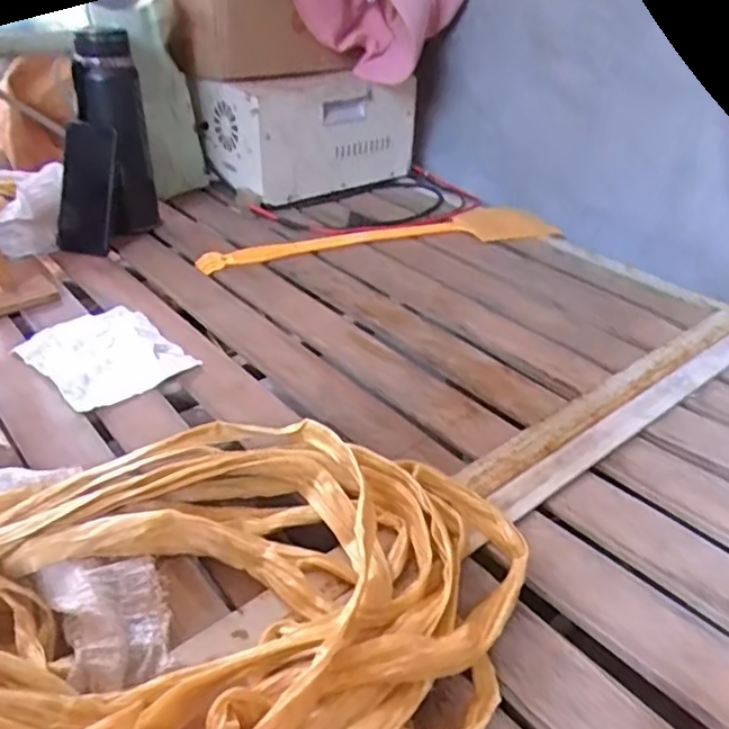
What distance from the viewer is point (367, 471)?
1.696ft

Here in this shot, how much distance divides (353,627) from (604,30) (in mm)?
897

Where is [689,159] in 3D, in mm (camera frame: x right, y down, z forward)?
(454, -287, 924)

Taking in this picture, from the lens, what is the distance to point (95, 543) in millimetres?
455

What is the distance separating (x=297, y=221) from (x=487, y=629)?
742 millimetres

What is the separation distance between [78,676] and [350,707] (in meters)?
0.17

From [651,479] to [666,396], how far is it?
0.13 meters

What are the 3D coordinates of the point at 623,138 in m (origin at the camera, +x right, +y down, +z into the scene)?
(0.381, -0.332, 0.972)

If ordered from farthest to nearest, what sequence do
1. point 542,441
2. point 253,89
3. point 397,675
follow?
point 253,89
point 542,441
point 397,675

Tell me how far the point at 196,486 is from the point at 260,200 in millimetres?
577

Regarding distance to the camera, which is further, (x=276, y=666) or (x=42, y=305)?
(x=42, y=305)

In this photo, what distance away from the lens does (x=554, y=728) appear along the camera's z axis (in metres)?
0.37

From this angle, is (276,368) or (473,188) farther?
(473,188)

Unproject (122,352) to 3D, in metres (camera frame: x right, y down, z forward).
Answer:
(-0.241, -0.012, 0.659)

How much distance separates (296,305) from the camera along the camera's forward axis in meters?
0.80

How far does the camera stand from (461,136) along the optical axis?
115.4 cm

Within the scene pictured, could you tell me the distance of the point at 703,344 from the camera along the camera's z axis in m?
0.74

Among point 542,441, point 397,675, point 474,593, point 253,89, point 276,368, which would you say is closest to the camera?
point 397,675

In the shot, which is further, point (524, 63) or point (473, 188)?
point (473, 188)

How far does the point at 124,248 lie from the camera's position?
90.0 cm

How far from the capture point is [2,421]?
0.56m

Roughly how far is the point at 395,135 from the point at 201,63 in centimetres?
32.3

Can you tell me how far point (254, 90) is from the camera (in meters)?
0.94
